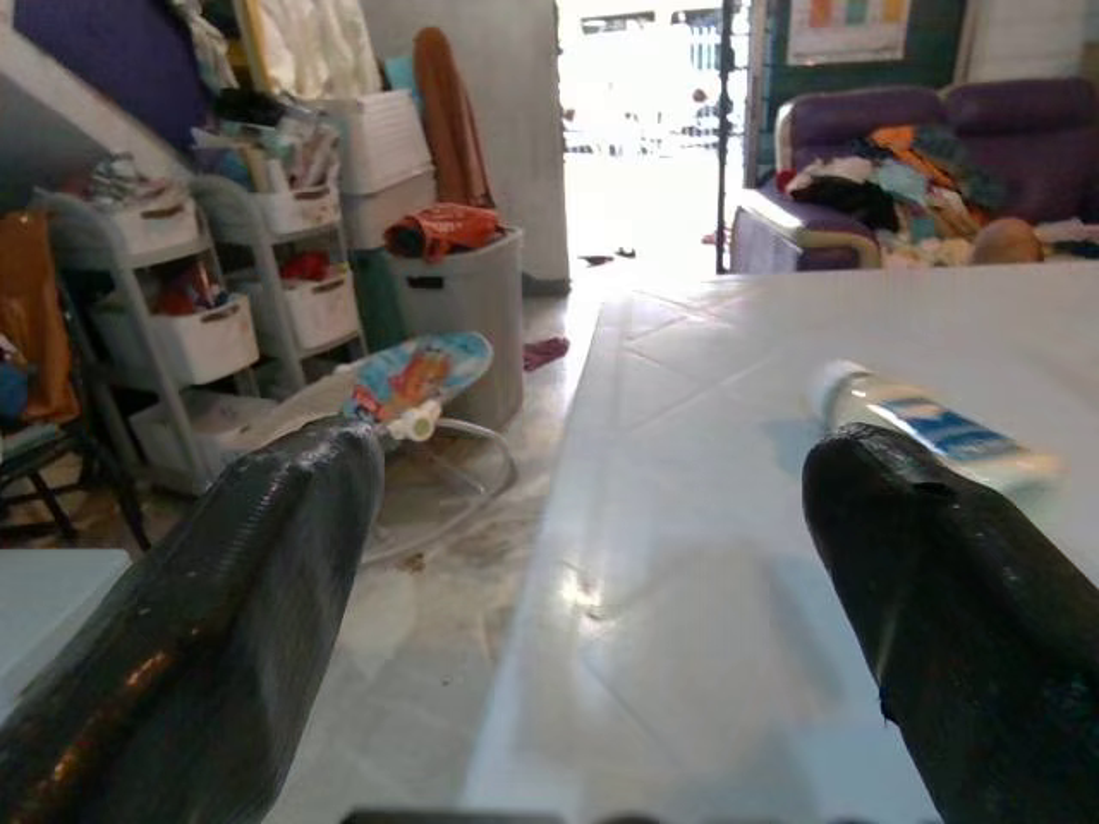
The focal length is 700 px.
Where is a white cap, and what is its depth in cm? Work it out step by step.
Location: (826, 381)
Opposite edges: (810, 407), (852, 362)
Apparent size = √((852 − 810)² + (407 − 362)²) = 62 px
Real size ≈ 3.6 cm
Distance from the camera = focal length × real size / apparent size = 700 × 3.6 / 62 = 40.6 cm
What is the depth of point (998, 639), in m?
0.063
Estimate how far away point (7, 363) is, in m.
1.206
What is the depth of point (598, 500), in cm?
37.6
